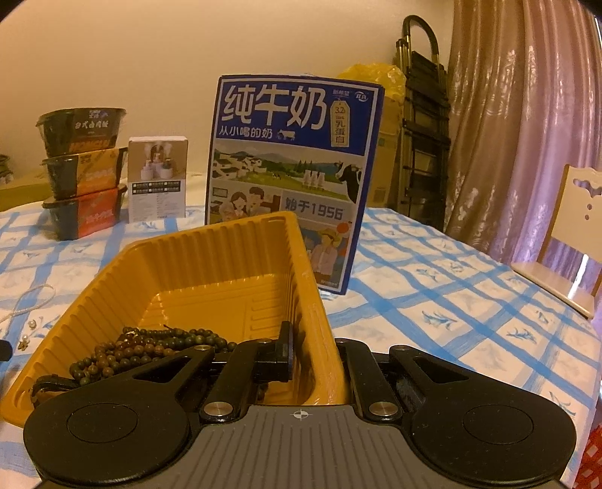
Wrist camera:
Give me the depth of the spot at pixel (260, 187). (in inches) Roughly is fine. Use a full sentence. Relative to the camera, the spot at pixel (260, 187) sits at a depth of 14 inches.
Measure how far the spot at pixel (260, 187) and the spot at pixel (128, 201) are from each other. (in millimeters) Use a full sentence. The distance of the spot at pixel (260, 187) from the spot at pixel (128, 201) is about 342 millimeters.
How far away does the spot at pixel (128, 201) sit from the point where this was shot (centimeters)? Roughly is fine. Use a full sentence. The distance between the lens and the spot at pixel (128, 201) is 50 centimeters.
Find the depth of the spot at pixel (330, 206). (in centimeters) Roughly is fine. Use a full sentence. The estimated depth of the spot at pixel (330, 206) from the camera is 34 centimeters.
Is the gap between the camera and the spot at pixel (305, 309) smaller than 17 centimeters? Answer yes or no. Yes
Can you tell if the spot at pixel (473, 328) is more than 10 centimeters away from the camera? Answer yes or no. Yes
